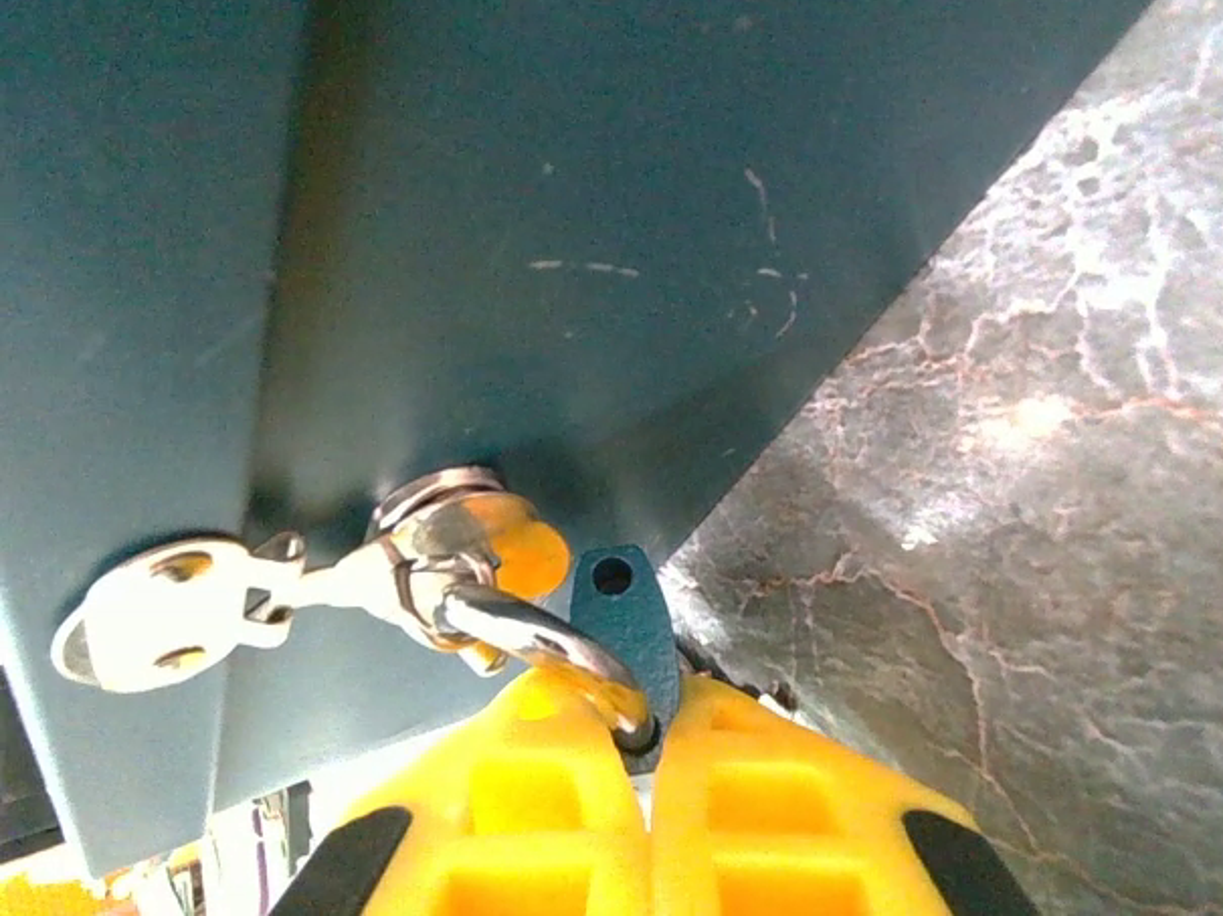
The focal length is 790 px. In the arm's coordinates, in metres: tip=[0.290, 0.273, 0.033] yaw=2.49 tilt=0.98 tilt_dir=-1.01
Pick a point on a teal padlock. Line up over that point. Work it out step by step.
Teal padlock: at (617, 603)
Where the gripper would land: (761, 681)
Offset right in the picture ≈ 0.000 m
Offset up in the picture ≈ 0.016 m
Picture right, in the arm's axes = (cos(yaw), sin(yaw)) = (cos(2.49), sin(2.49)) = (-0.795, 0.606)
Picture up, in the arm's axes = (-sin(yaw), cos(yaw)) = (-0.606, -0.795)
Move = offset right × picture right + offset up × picture up = 0.000 × (-0.795, 0.606) + 0.016 × (-0.606, -0.795) = (-0.010, -0.013) m
Goal = tip + move = (0.290, 0.273) + (-0.010, -0.013) = (0.280, 0.260) m
Distance to move = √((-0.010)² + (-0.013)²) = 0.016 m
Lined up before moving (within 0.02 m)? 0.016 < 0.02, so yes
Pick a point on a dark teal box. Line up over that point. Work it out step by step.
Dark teal box: at (506, 189)
Where the gripper would land: (761, 681)
Offset right in the picture ≈ 0.021 m, after correcting for the viewing angle (in raw pixels, the point is left of the landing spot)
Offset up in the picture ≈ 0.056 m
Picture right, in the arm's axes = (cos(yaw), sin(yaw)) = (cos(2.49), sin(2.49)) = (-0.795, 0.606)
Picture up, in the arm's axes = (-sin(yaw), cos(yaw)) = (-0.606, -0.795)
Move = offset right × picture right + offset up × picture up = 0.021 × (-0.795, 0.606) + 0.056 × (-0.606, -0.795) = (-0.051, -0.032) m
Goal = tip + move = (0.290, 0.273) + (-0.051, -0.032) = (0.239, 0.241) m
Distance to move = √((-0.051)² + (-0.032)²) = 0.060 m
Lined up before moving (within 0.02 m)? 0.060 ≥ 0.02, so no
